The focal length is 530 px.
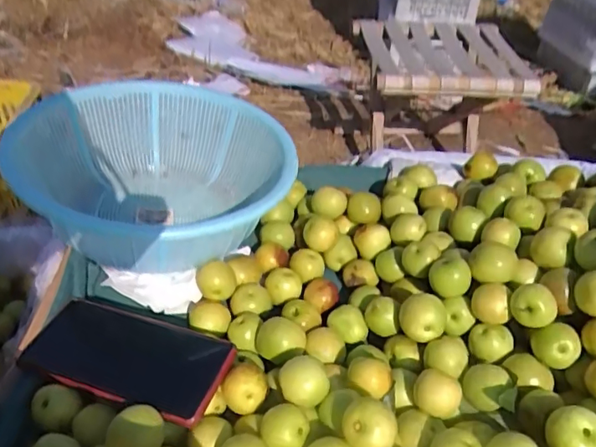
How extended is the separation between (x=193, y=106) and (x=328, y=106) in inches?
38.07

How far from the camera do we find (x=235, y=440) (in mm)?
366

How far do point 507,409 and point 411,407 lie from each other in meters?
0.070

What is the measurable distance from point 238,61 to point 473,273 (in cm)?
150.3

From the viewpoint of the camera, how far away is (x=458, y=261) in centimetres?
46.6

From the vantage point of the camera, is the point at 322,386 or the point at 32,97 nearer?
the point at 322,386

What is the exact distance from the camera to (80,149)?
22.78 inches

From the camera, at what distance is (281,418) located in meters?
0.378

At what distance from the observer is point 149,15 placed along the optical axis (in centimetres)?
224.4

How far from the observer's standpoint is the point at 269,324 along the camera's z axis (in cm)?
45.8

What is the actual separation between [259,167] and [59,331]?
26.9 cm

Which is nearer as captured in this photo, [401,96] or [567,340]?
[567,340]

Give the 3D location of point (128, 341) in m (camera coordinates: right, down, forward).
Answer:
(-0.166, 0.115, 0.517)

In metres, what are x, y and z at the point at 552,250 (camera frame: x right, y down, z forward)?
(0.218, 0.023, 0.458)

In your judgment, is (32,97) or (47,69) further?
(47,69)

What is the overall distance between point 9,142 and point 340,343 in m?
0.339

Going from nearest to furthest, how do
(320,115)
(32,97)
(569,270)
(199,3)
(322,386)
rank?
(322,386), (569,270), (32,97), (320,115), (199,3)

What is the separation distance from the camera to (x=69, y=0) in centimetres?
223.9

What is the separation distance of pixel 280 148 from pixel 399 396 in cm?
27.0

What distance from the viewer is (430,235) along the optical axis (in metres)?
0.531

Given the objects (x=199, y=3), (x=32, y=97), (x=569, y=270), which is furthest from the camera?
(x=199, y=3)

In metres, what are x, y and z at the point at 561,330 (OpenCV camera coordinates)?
(0.211, 0.086, 0.427)

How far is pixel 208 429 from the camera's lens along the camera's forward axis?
39.1 centimetres
